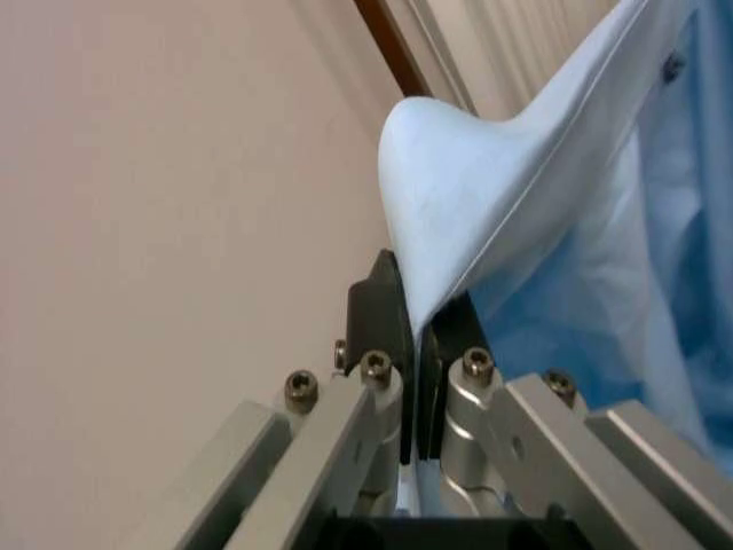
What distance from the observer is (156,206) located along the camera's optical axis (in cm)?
46.3

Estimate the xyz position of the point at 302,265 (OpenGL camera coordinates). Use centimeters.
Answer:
(-9.5, 1.3, -58.8)

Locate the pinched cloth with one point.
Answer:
(457, 218)

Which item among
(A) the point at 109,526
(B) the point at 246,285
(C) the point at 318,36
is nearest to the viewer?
(A) the point at 109,526

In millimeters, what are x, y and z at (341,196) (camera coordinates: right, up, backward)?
(-38, 108, -673)

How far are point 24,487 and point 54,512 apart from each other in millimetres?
31

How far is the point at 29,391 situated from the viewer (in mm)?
355

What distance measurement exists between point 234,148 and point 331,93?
237 millimetres

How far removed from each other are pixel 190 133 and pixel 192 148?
1.7 cm

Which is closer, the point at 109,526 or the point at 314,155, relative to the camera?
the point at 109,526

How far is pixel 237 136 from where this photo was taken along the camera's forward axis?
55.7cm

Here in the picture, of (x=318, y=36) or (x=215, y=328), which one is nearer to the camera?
(x=215, y=328)

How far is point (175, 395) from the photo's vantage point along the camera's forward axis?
43.7 cm

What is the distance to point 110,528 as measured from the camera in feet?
1.23

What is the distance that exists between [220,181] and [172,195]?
0.226 ft

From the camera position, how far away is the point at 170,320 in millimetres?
449

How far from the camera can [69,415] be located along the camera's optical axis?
37.0 centimetres

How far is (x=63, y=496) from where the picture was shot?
1.169 feet
